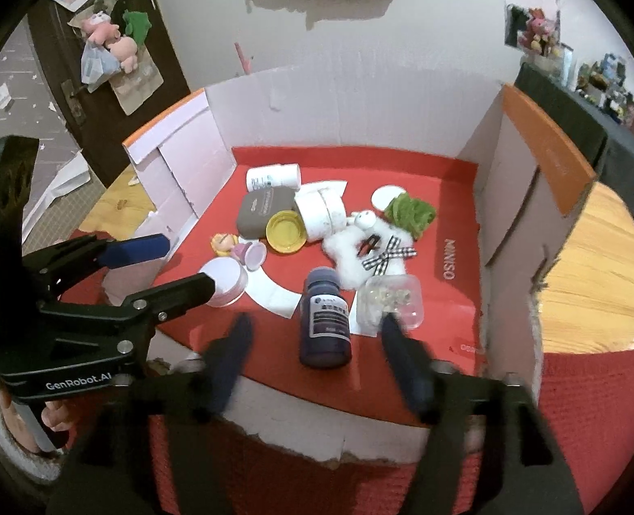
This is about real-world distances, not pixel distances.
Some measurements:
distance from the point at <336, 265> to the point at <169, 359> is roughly 0.124 m
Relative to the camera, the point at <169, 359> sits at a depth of 0.123 m.
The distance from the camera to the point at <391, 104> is 0.170 m.
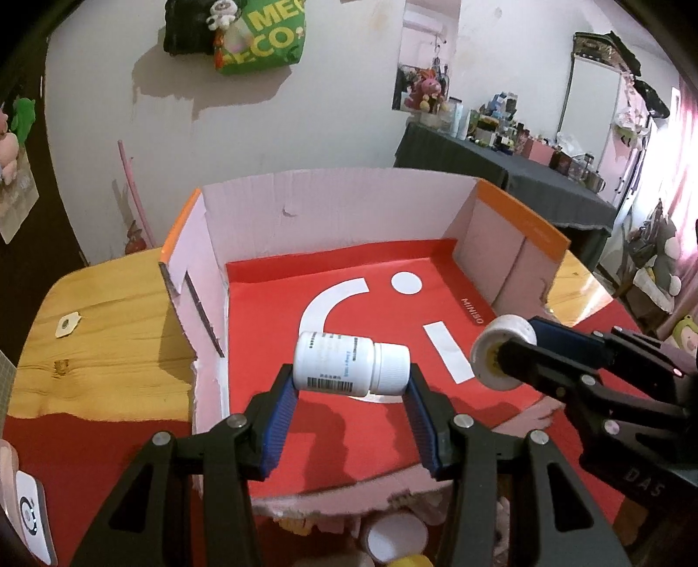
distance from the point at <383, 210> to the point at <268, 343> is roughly 0.164 m
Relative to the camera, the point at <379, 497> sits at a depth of 0.110 m.
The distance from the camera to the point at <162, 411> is 0.161 m.
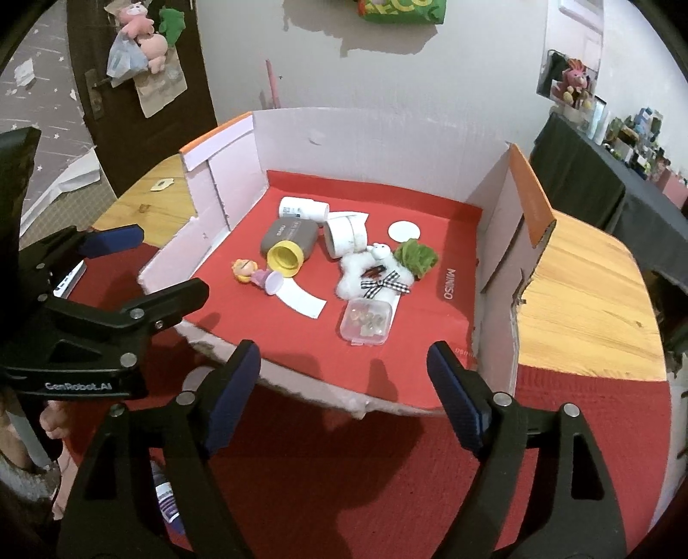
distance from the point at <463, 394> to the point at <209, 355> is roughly 0.141 m
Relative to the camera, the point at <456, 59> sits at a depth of 0.761 m.
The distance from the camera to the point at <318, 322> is 0.200 m.
